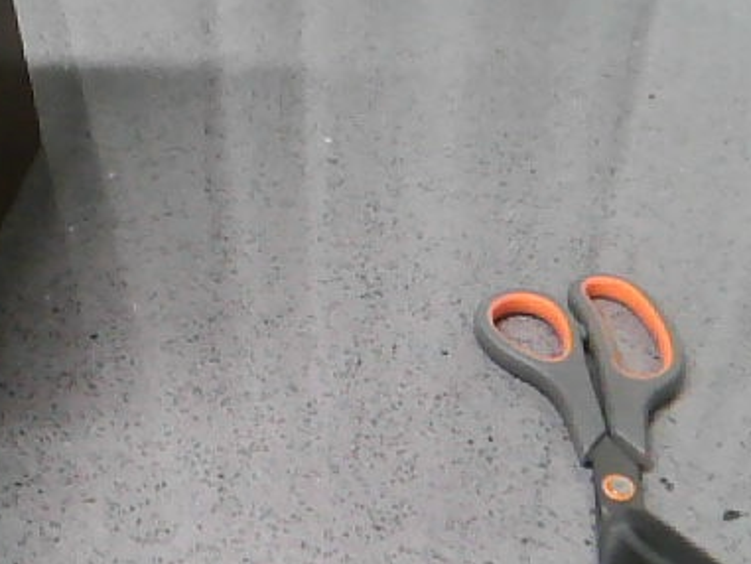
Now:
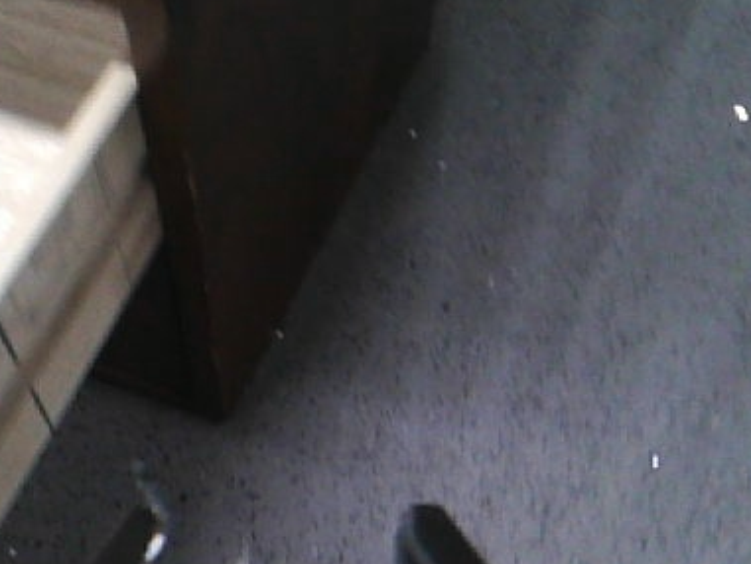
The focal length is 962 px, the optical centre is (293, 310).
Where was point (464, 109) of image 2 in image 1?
[84, 184]
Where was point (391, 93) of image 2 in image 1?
[5, 177]
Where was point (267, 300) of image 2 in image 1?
out of view
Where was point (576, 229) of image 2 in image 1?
[205, 249]
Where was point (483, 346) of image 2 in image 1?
[136, 358]
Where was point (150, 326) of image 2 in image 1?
out of view
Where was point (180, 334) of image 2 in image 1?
out of view
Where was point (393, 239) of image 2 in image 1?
[31, 295]
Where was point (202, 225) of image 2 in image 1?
out of view
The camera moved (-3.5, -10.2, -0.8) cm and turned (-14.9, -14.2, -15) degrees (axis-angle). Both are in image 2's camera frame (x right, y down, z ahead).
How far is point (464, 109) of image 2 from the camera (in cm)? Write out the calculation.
In image 1: (84, 184)
Lens distortion: small
With the camera's turn undone = (84, 184) rotated by (14.9, 14.2, 15) degrees = (394, -101)
Parallax in y = -101 - 109 = -210 px
Pixels from centre = -101 - 310 = -411 px
Depth = (focal length × move down - pixels from centre × move ahead) / parallax = (962 × (-10.2) - (-411) × (-0.8)) / (-210) = (-9812.4 - 328.8) / (-210) = -10141.2 / (-210) = 48.3 cm
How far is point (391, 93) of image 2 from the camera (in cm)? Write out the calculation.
In image 1: (5, 177)
Lens distortion: small
With the camera's turn undone = (5, 177) rotated by (14.9, 14.2, 15) degrees = (317, -125)
Parallax in y = -125 - 93 = -218 px
Pixels from centre = -125 - 310 = -435 px
Depth = (focal length × move down - pixels from centre × move ahead) / parallax = (962 × (-10.2) - (-435) × (-0.8)) / (-218) = (-9812.4 - 348) / (-218) = -10160.4 / (-218) = 46.6 cm
